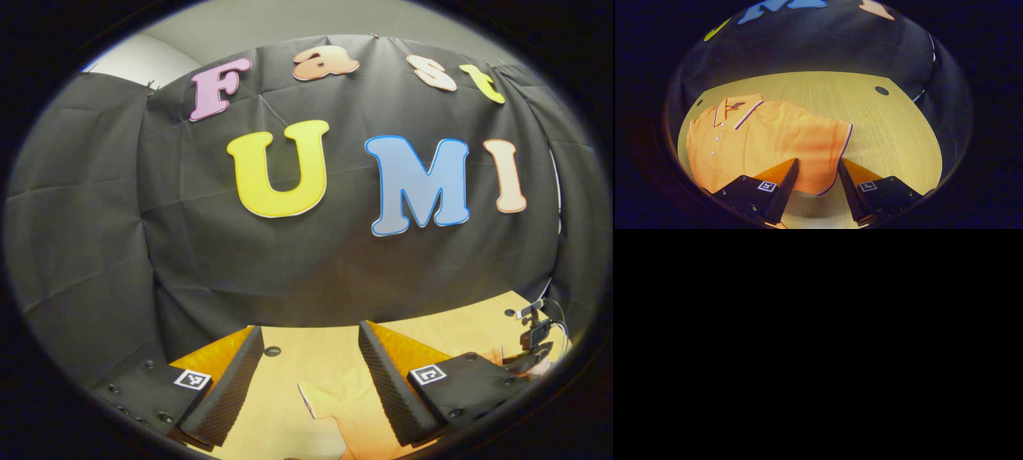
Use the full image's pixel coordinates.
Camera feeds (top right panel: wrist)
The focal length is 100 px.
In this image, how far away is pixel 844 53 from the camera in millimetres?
320

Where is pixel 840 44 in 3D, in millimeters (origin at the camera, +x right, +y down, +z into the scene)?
(78, -313, 288)

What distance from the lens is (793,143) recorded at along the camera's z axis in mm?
160

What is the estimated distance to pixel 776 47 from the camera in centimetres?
28.1

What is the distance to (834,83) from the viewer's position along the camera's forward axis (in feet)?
1.028

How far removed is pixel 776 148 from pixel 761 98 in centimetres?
16.9

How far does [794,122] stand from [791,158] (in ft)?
0.263

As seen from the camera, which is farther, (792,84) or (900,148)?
(792,84)

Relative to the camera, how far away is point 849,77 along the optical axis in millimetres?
358

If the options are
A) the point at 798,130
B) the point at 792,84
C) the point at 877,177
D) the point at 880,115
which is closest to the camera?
the point at 877,177

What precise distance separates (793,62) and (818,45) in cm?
12.8

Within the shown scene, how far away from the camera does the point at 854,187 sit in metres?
0.069

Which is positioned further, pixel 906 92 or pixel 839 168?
pixel 906 92

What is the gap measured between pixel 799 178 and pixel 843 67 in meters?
0.441

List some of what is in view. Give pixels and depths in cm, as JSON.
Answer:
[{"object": "orange short-sleeved polo shirt", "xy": [755, 143], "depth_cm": 15.6}]

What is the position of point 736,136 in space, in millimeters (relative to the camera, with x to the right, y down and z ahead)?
(-173, 46, 158)

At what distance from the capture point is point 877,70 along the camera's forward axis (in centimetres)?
37.0

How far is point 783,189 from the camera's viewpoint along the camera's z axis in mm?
66
